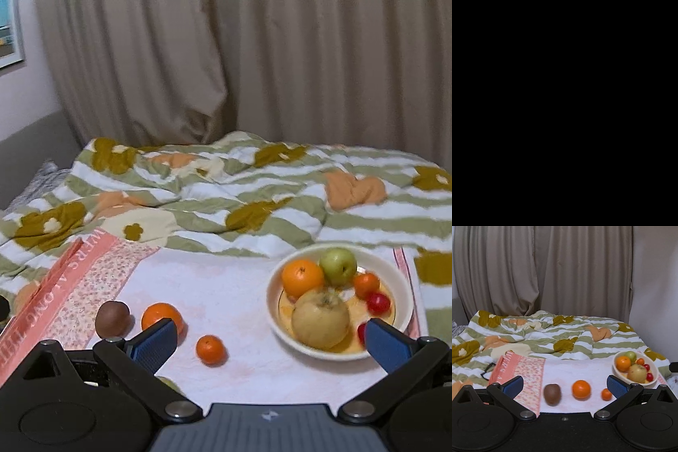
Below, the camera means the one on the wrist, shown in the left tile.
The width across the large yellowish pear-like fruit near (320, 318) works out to 6.9 cm.
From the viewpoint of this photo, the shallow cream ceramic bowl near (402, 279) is 39.4 cm away.
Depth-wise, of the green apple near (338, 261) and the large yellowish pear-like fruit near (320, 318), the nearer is the large yellowish pear-like fruit.
